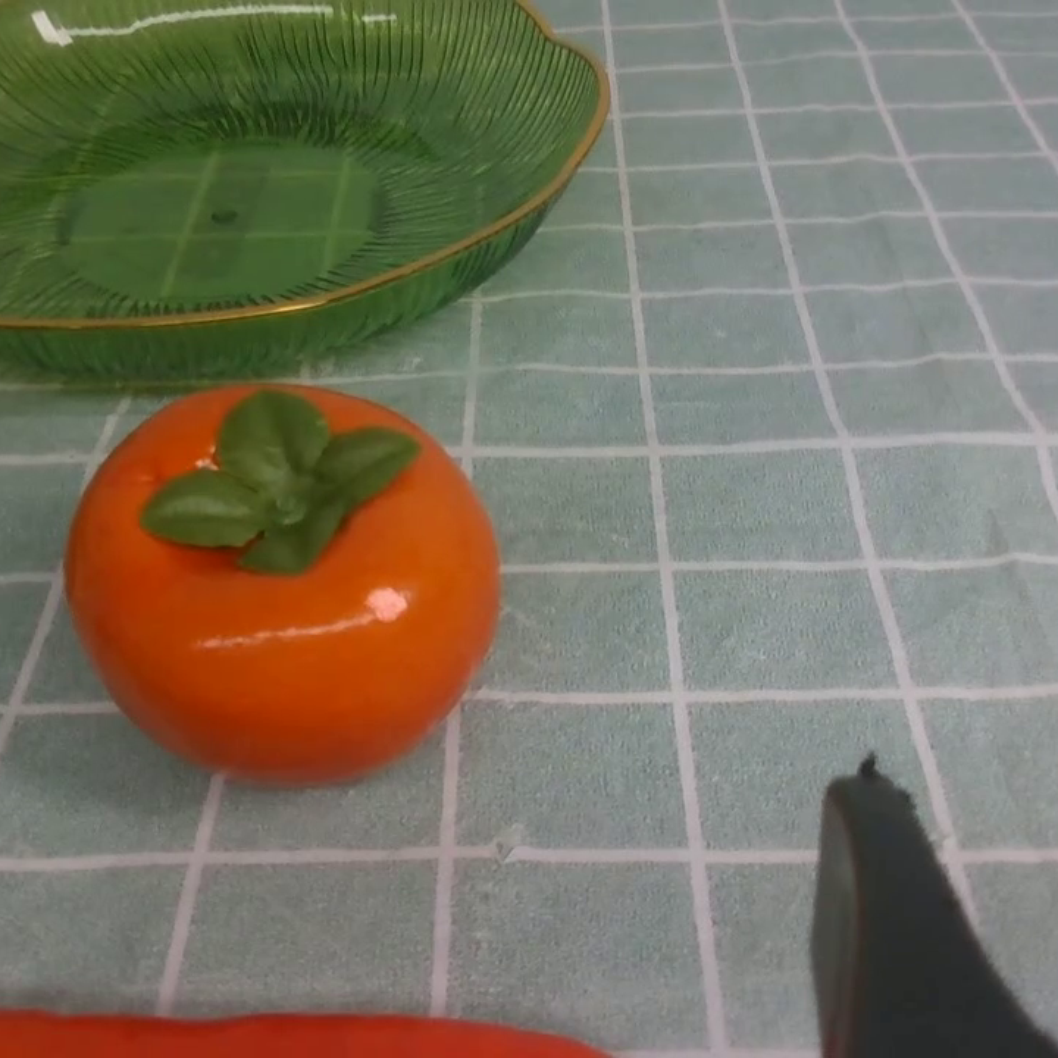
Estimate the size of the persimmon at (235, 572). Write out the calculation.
Real size: about 8.5 cm
Opposite edges: (69, 536), (494, 630)
Size in the image = sqrt((494 - 69)^2 + (630 - 536)^2) = 435 px
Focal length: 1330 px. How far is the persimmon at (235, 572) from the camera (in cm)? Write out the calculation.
Depth = focal length * real size / size in the image = 1330 * 8.5 / 435 = 26.0 cm
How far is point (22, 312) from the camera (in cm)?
40.4
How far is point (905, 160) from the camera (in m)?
0.456
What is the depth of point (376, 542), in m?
0.246
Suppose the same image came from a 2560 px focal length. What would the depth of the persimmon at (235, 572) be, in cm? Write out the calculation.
Depth = focal length * real size / size in the image = 2560 * 8.5 / 435 = 50.0 cm
